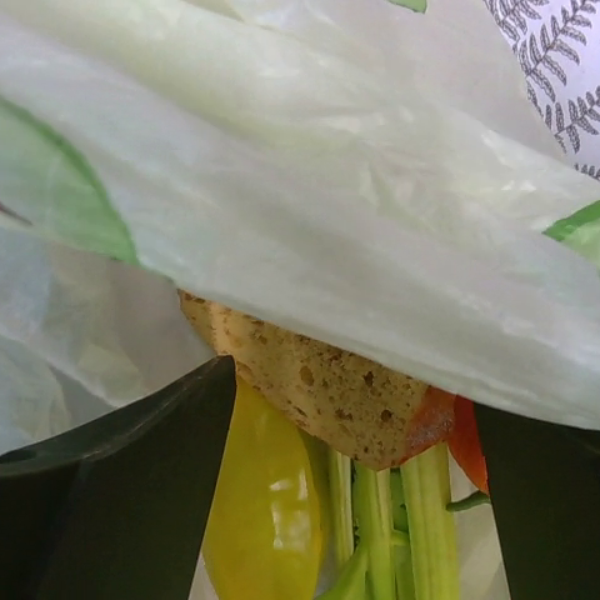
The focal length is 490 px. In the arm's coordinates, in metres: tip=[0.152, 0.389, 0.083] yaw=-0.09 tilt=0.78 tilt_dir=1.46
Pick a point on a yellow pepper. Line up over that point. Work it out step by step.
Yellow pepper: at (263, 543)
Spot straight below the gripper: (352, 361)
Offset right in the image ≈ -0.032 m
Offset up in the image ≈ -0.067 m
Image right, in the arm's axes = (cos(yaw), sin(yaw)) = (cos(-0.09), sin(-0.09)) = (0.996, -0.090)
Image up, in the arm's axes = (-sin(yaw), cos(yaw)) = (0.090, 0.996)
Move = offset right × image right + offset up × image up = -0.032 × (0.996, -0.090) + (-0.067) × (0.090, 0.996) = (-0.038, -0.064) m
Goal = tip + move = (0.152, 0.389) + (-0.038, -0.064) = (0.114, 0.325) m
Distance to move = √((-0.038)² + (-0.064)²) = 0.074 m
Lined up to begin with (within 0.02 m)? 0.074 ≥ 0.02, so no
